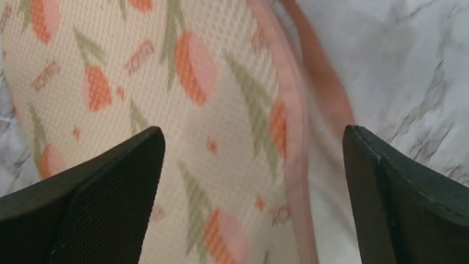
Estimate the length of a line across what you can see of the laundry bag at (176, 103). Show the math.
Real size ≈ 18.0 cm
Endpoints: (42, 174), (313, 31)
Size in the image = √((313 − 42)² + (174 − 31)²) = 306 px
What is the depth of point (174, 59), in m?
0.169
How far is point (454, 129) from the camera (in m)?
0.258
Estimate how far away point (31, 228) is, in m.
0.068
